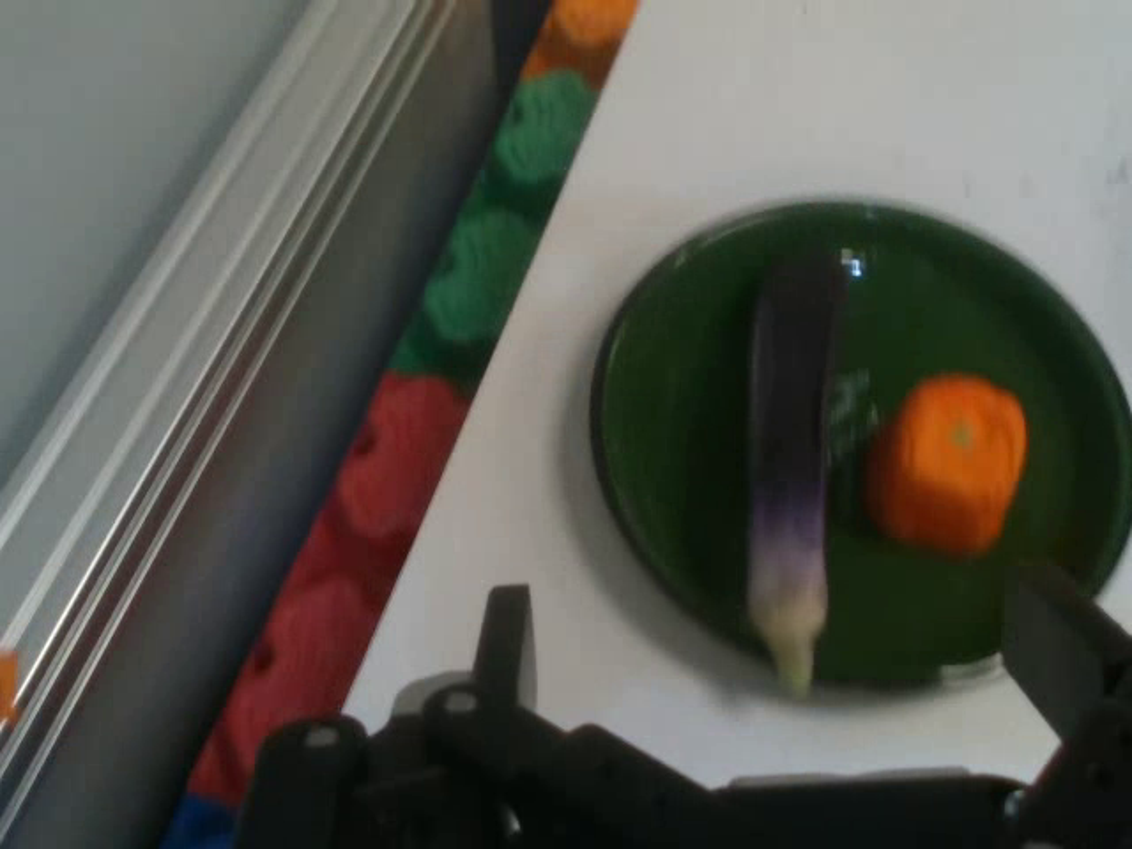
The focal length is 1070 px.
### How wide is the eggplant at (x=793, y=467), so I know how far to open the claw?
3.0 centimeters

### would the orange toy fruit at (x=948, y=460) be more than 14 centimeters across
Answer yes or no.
No

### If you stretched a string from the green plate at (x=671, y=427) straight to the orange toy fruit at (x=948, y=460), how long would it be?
11.6 centimeters

